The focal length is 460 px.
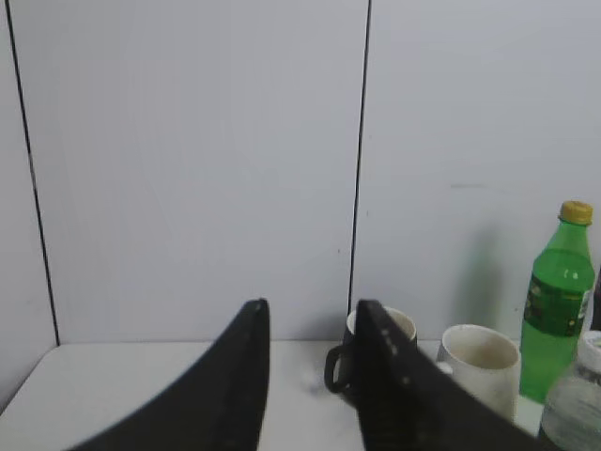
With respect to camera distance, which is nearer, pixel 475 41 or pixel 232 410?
pixel 232 410

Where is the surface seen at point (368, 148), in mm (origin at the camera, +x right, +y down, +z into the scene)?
(85, -75, 574)

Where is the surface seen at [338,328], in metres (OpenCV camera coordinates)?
(0.054, 0.168, 0.656)

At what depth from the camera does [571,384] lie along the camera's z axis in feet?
1.316

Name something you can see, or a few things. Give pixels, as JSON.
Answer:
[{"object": "black mug", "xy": [348, 363]}]

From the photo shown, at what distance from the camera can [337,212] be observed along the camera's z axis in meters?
0.601

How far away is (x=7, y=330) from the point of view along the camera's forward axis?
20.85 inches

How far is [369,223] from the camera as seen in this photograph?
607mm

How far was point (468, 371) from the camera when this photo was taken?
0.481 m

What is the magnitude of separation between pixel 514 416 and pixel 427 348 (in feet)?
0.520

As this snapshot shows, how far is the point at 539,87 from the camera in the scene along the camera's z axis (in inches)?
22.21

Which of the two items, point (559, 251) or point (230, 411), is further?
point (559, 251)

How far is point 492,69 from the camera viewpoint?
55.3cm

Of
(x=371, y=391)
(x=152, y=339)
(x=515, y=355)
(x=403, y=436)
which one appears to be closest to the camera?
(x=403, y=436)

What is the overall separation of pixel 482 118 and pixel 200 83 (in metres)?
0.343

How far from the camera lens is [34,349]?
57.8cm

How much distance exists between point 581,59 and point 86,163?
60.6 cm

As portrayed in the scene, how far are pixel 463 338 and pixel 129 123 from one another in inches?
18.45
